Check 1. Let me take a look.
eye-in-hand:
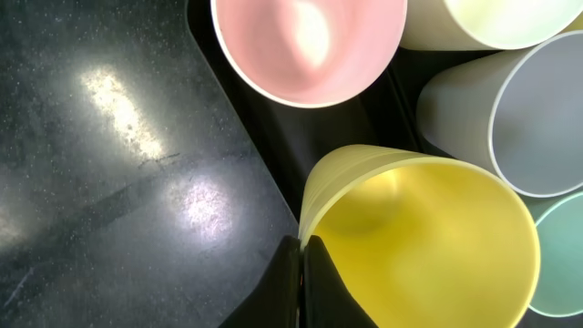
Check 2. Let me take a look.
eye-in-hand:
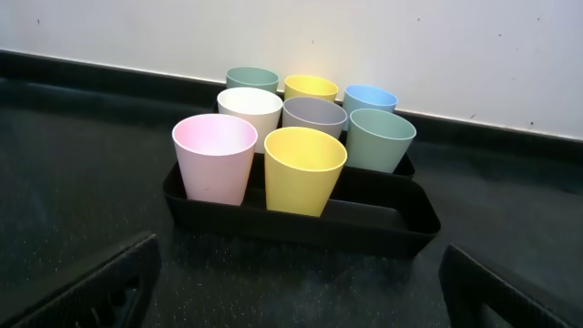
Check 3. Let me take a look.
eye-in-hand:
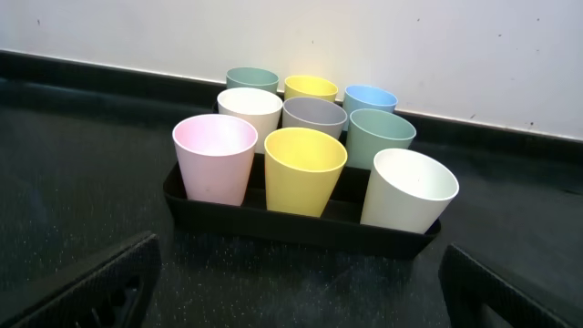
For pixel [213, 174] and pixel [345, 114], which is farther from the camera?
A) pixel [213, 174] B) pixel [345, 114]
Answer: B) pixel [345, 114]
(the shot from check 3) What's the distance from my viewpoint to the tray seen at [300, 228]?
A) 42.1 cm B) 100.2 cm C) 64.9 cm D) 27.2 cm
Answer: D) 27.2 cm
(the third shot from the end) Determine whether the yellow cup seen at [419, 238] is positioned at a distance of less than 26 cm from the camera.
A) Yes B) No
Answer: A) Yes
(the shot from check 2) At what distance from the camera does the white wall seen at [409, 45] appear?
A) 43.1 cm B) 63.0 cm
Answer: A) 43.1 cm
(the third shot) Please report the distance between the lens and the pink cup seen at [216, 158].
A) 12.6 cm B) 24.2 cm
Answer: B) 24.2 cm
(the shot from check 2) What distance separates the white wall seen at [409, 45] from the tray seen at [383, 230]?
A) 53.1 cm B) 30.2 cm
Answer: B) 30.2 cm
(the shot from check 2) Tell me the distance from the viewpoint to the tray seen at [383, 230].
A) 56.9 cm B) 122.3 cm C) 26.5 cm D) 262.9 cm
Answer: C) 26.5 cm
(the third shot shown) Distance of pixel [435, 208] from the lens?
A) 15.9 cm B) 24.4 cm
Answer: B) 24.4 cm
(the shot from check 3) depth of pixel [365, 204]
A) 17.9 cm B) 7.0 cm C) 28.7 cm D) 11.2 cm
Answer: C) 28.7 cm
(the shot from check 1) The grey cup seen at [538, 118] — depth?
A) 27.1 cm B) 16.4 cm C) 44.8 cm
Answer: B) 16.4 cm
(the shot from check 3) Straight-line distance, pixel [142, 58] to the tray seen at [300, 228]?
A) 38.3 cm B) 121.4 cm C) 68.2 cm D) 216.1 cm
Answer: A) 38.3 cm
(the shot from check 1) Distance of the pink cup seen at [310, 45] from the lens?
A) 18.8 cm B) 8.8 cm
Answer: A) 18.8 cm
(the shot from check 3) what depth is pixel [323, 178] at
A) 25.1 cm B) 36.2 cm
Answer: A) 25.1 cm
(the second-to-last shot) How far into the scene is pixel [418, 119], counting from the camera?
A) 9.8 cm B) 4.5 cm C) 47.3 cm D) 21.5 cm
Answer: C) 47.3 cm
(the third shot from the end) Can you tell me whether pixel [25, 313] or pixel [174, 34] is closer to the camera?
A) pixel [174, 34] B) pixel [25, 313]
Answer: A) pixel [174, 34]
